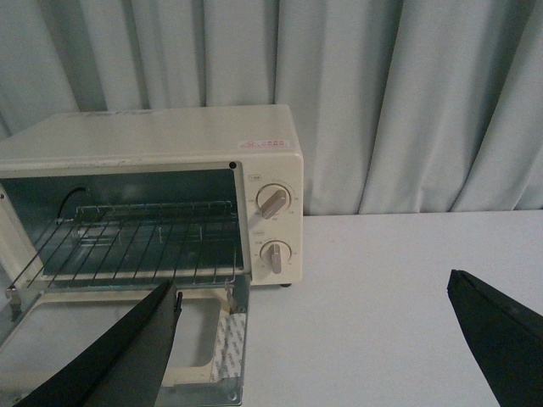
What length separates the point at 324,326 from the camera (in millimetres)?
383

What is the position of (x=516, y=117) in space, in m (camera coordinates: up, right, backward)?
(0.131, 0.354, -0.484)

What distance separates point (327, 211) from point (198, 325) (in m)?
0.304

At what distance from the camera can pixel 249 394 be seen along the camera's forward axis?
31.3cm

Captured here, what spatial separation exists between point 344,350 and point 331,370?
1.16 inches

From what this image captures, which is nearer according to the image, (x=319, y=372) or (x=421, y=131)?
(x=319, y=372)

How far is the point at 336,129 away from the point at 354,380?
33.7 cm

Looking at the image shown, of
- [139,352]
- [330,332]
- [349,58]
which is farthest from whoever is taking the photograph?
[349,58]

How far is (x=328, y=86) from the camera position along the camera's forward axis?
0.469 meters

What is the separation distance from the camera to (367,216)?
589 mm

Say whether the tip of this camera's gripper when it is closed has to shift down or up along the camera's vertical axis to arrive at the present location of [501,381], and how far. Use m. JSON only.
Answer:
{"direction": "down", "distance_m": 0.019}

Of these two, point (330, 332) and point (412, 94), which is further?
point (412, 94)

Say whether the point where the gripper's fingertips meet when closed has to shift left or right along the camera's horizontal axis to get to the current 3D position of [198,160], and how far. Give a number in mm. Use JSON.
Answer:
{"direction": "left", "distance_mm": 78}

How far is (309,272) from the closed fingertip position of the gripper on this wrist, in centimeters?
36.9

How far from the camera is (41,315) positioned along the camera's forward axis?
15.40 inches

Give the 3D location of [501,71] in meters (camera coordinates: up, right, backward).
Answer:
(0.192, 0.322, -0.471)

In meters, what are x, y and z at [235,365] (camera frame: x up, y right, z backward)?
(-0.158, -0.037, -0.338)

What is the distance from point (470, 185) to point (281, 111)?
0.347m

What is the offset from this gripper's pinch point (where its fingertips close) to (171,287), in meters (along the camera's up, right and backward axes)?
(0.000, -0.036, 0.006)

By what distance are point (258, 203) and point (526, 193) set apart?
1.697ft

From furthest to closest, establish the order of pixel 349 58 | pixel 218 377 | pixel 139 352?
pixel 349 58, pixel 218 377, pixel 139 352

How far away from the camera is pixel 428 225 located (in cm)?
56.5

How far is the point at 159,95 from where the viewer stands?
473mm

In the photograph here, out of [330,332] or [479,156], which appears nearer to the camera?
[330,332]

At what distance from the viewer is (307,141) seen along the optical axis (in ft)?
1.687

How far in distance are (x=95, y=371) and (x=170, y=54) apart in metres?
0.453

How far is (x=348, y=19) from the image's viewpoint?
42.5cm
